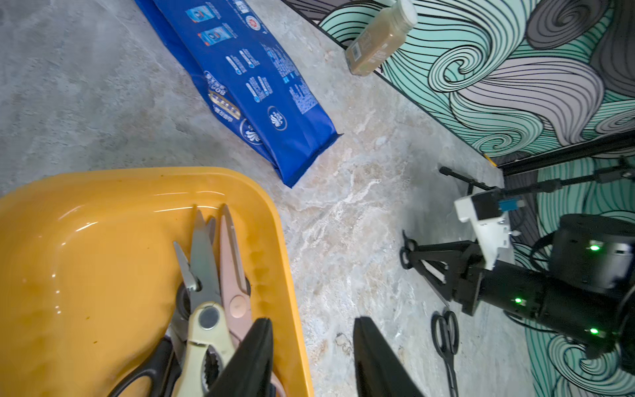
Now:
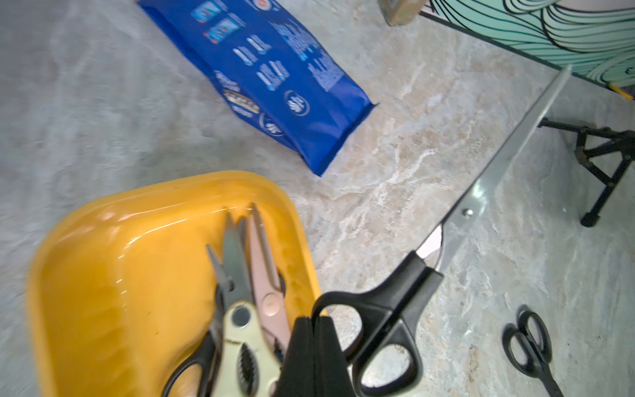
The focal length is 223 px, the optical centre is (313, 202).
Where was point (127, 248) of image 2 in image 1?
[70, 239]
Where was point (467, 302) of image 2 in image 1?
[397, 309]
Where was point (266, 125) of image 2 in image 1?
[245, 132]
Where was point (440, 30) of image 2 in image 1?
[386, 88]
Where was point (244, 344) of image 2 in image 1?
[210, 347]
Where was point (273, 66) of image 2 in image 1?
[260, 81]
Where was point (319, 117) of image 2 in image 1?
[294, 135]
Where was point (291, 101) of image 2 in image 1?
[272, 116]
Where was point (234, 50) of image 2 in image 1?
[227, 57]
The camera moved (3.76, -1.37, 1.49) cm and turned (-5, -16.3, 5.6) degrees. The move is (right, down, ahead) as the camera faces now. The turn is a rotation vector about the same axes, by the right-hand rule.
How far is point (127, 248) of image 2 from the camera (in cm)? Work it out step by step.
Match in image 1: (70, 239)
Lens distortion: small
Corrected for the turn = (70, 239) rotated by (5, 16.3, -5.6) degrees = (183, 229)
Shift in x = 183 − 127 = 56 px
Pixels from centre = 183 − 313 = -130 px
Depth = (focal length × move right − pixels from centre × move ahead) / shift = (223 × 3.76 − (-130) × 1.49) / 56 = (838.48 − (-193.7)) / 56 = 1032.18 / 56 = 18.4 cm
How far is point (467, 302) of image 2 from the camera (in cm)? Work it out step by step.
Match in image 1: (397, 309)
Lens distortion: small, but non-square pixels can throw off triangulation
Depth ≈ 29.0 cm
